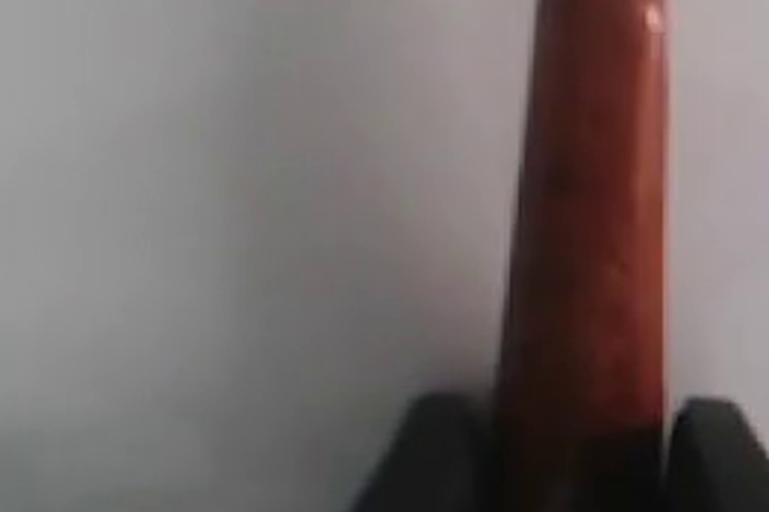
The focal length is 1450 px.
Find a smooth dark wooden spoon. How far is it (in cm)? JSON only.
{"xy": [578, 404], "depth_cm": 10.5}
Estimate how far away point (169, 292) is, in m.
0.118
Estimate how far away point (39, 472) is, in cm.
12.0
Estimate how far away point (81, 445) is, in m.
0.120
